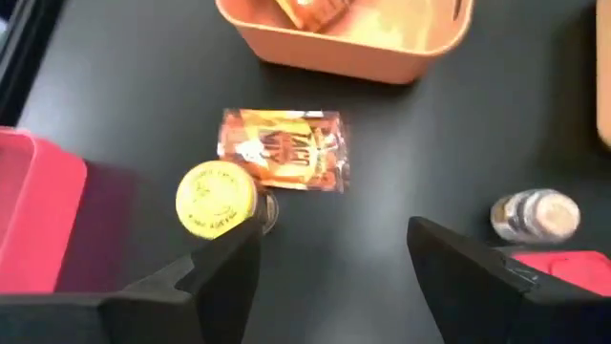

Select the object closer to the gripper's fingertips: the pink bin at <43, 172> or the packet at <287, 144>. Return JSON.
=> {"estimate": "packet"}
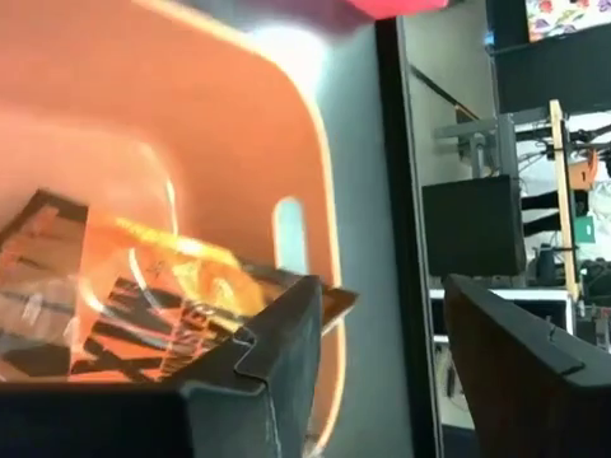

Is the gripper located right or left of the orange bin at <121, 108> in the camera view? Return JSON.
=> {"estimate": "right"}
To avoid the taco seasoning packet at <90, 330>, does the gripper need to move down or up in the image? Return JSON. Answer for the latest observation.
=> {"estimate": "up"}
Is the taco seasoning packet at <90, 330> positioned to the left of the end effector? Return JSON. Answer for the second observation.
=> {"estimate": true}
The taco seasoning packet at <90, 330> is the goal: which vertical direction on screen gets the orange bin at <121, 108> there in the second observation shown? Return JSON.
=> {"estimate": "down"}
